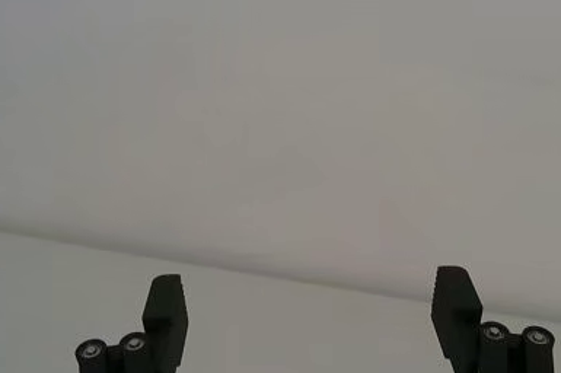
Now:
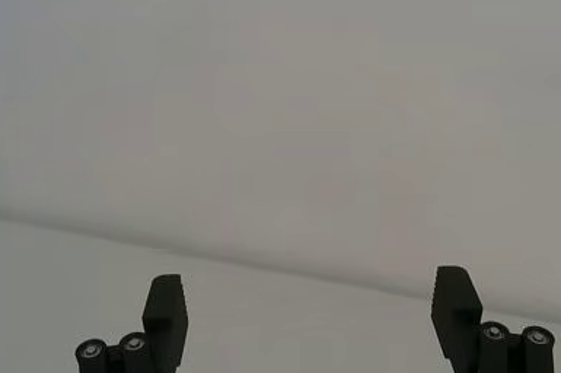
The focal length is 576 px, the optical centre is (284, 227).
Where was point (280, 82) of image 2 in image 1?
[272, 85]
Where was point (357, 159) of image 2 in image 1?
[351, 161]
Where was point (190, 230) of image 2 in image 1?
[184, 235]
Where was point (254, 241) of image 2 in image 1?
[248, 244]
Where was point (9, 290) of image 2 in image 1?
[3, 297]
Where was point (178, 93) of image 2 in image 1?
[171, 98]
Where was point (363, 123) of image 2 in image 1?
[356, 125]
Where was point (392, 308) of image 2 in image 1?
[388, 310]
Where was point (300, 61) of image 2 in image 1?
[293, 64]
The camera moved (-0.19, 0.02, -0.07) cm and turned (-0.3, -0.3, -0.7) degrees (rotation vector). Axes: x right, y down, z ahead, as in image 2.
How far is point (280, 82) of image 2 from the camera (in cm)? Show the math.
Same point in image 1: (272, 85)
Lens distortion: small
With the camera's turn undone = (272, 85) rotated by (0.3, 0.3, 0.7) degrees = (277, 82)
Shift in x = 277 - 280 = -3 px, too small to triangulate
Estimated depth ~ 42.5 cm
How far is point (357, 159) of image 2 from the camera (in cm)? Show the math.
Same point in image 1: (351, 161)
Lens distortion: small
With the camera's turn undone = (351, 161) rotated by (0.3, 0.3, 0.7) degrees = (355, 159)
Shift in x = 355 - 357 = -2 px, too small to triangulate
Estimated depth ~ 44.2 cm
